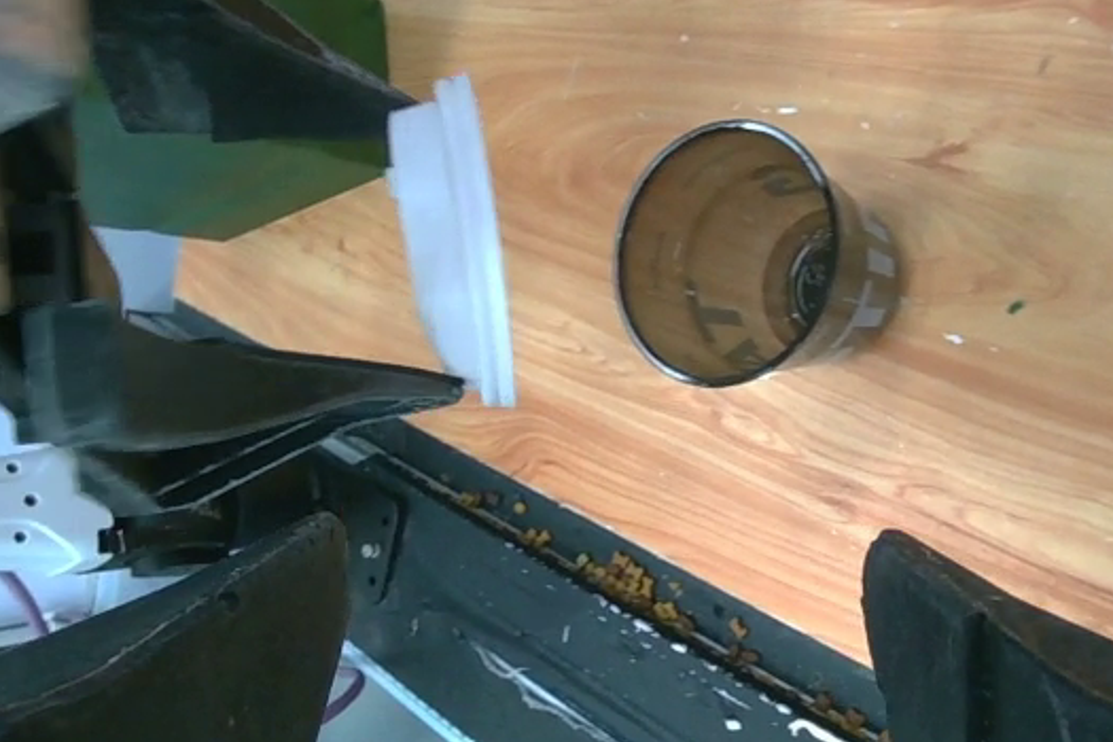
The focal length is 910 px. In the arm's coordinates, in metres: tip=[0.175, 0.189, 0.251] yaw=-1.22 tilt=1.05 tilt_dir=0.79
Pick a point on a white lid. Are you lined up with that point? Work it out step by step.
White lid: at (439, 179)
Going straight down, the gripper lands at: (1009, 485)
Gap right in the picture ≈ -0.070 m
Gap up in the picture ≈ 0.078 m
Picture right, in the arm's axes = (cos(yaw), sin(yaw)) = (cos(-1.22), sin(-1.22)) = (0.344, -0.939)
Picture up, in the arm's axes = (-sin(yaw), cos(yaw)) = (0.939, 0.344)
Move = gap right * picture right + gap up * picture up = -0.070 * (0.344, -0.939) + 0.078 * (0.939, 0.344) = (0.049, 0.093) m
Target = tip + move = (0.175, 0.189) + (0.049, 0.093) = (0.224, 0.282) m
Length of the move = sqrt(0.049^2 + 0.093^2) = 0.105 m
Lined up (within 0.02 m)? 0.105 >= 0.02, so no
